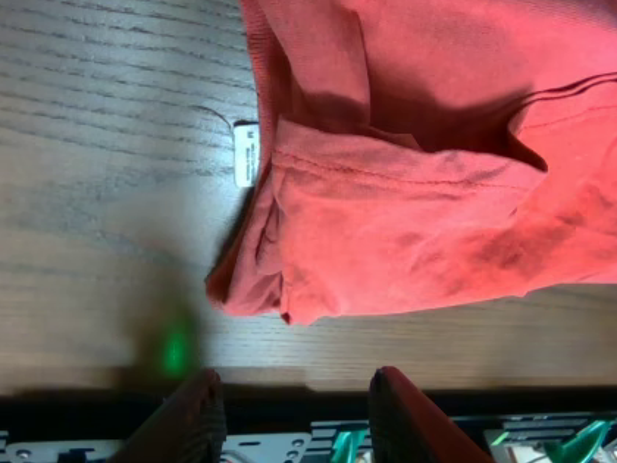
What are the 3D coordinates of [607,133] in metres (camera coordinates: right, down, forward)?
(0.129, -0.043, 0.207)

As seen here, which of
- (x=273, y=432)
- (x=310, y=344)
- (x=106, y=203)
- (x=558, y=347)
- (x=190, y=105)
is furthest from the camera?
(x=558, y=347)

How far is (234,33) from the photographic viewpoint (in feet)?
0.547

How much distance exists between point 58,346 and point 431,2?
26.2cm

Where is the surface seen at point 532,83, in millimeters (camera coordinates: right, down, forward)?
(86, -57, 183)

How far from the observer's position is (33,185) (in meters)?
0.197

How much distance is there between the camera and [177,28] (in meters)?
0.162

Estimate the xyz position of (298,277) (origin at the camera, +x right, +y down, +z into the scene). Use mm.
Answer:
(-5, 20, 217)

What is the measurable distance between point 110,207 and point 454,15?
0.161 m

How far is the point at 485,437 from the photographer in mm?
407

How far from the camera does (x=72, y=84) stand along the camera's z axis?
0.170 m

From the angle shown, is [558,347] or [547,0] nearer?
[547,0]

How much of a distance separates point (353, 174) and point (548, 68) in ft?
0.276

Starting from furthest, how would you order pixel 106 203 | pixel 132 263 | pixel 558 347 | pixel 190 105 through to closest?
1. pixel 558 347
2. pixel 132 263
3. pixel 106 203
4. pixel 190 105

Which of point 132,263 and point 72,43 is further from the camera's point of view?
point 132,263

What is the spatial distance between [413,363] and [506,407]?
113 mm

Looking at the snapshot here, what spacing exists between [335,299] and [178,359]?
0.129 meters

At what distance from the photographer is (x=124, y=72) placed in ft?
0.558

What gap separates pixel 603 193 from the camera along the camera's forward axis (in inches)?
9.16

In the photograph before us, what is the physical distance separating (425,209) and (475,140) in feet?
0.116

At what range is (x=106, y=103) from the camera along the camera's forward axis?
6.97 inches

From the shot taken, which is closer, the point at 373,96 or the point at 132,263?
the point at 373,96

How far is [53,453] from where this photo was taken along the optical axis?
0.997 ft
